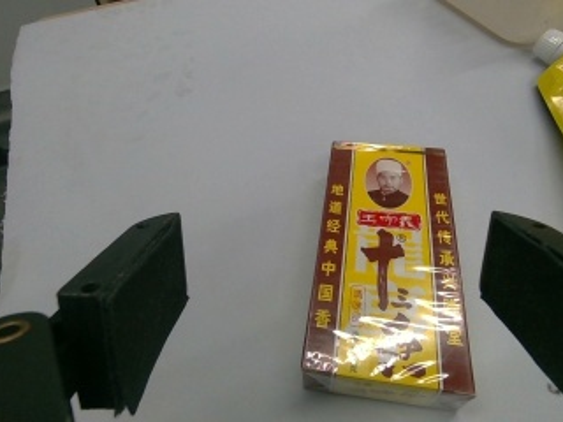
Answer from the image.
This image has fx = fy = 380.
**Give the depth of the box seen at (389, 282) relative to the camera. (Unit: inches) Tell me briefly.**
From the viewpoint of this photo, the box seen at (389, 282) is 5.9 inches away.

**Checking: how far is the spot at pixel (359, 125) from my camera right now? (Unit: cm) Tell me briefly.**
The spot at pixel (359, 125) sits 24.6 centimeters from the camera.

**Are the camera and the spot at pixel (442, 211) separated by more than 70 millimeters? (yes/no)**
Yes

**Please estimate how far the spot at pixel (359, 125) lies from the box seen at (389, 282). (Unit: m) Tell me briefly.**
The spot at pixel (359, 125) and the box seen at (389, 282) are 0.128 meters apart.

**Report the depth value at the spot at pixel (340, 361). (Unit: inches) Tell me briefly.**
From the lens, the spot at pixel (340, 361) is about 5.2 inches away.

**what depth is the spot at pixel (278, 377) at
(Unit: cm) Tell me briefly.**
The spot at pixel (278, 377) lies at roughly 15.4 centimeters from the camera.

